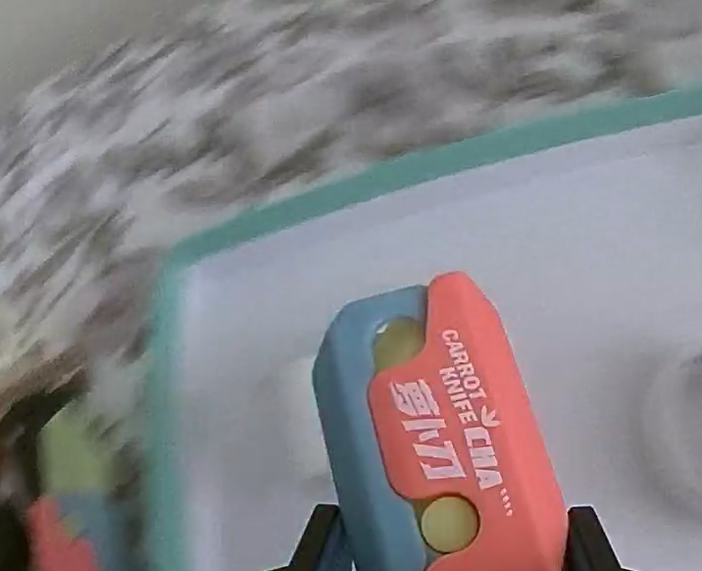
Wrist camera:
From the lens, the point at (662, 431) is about 16cm away.
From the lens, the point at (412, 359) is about 10cm away.
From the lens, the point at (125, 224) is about 33cm away.
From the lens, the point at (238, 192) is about 31cm away.
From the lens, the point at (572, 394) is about 19cm away.
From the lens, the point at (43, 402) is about 24cm away.
